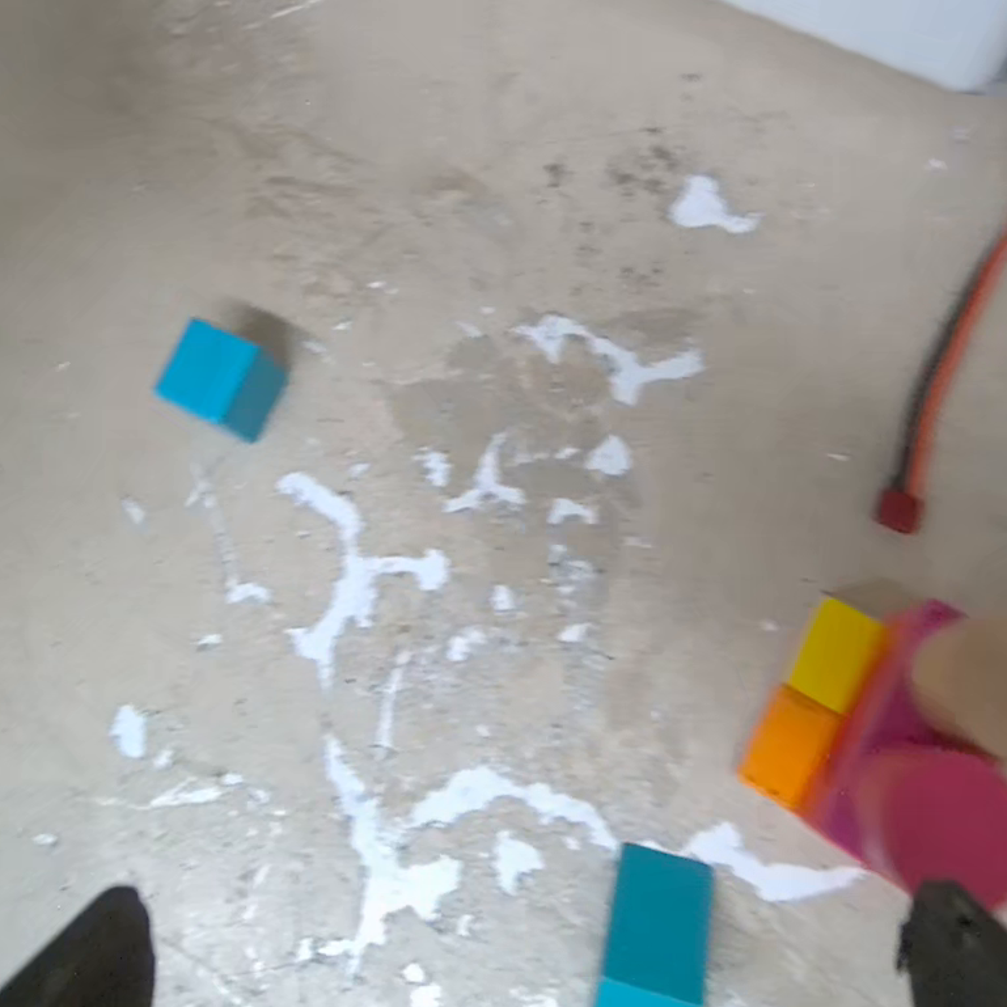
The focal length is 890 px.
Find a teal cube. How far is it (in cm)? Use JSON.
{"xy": [651, 993], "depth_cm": 24.4}
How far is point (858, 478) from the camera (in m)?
0.301
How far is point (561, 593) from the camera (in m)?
0.304
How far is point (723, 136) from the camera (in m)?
0.341
